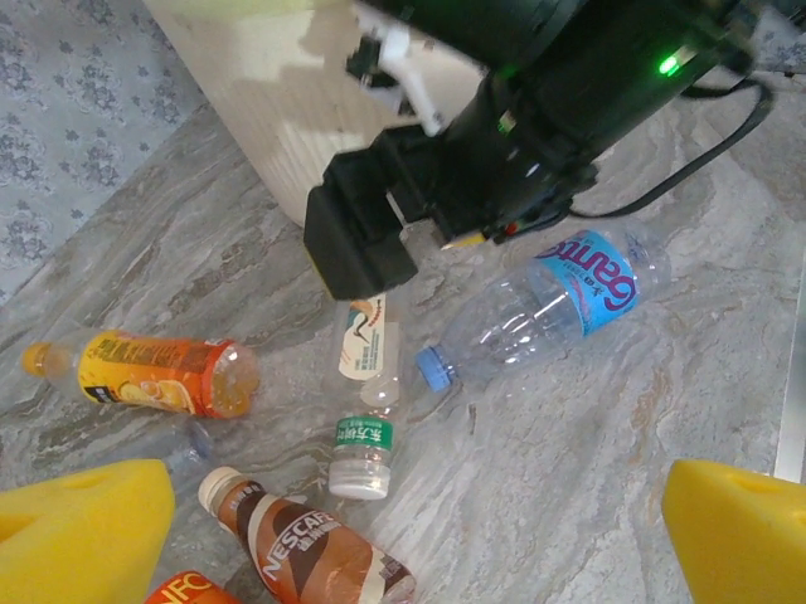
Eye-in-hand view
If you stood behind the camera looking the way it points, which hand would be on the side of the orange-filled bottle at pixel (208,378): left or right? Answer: left
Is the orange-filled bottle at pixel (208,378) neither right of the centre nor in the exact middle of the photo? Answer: yes
